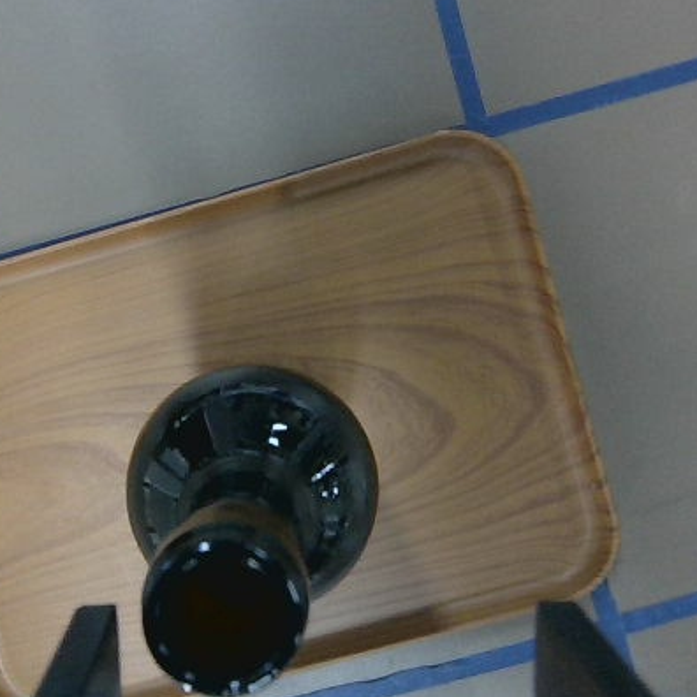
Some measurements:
**Question:** What is the distance that the fingertips are from the tray at [382, 275] in inches? Reply in plain English.
**Answer:** The separation between the fingertips and the tray at [382, 275] measures 10.0 in.

